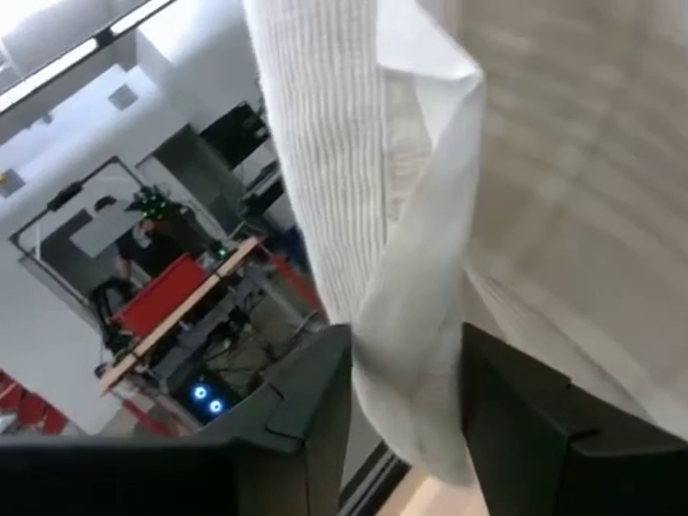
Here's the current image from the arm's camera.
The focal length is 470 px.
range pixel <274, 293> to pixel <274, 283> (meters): 0.09
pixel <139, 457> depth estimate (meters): 0.04
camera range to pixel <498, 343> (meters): 0.09
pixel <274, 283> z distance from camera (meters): 4.08
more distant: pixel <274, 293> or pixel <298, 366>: pixel <274, 293>
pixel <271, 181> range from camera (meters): 3.56
